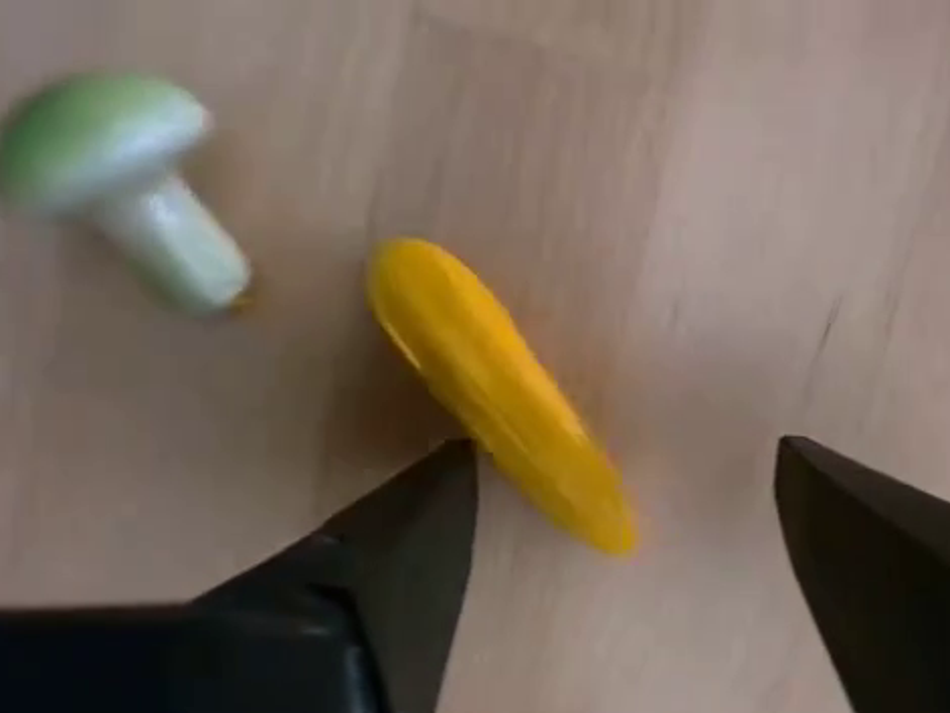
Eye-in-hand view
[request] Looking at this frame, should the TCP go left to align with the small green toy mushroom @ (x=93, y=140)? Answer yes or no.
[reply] yes
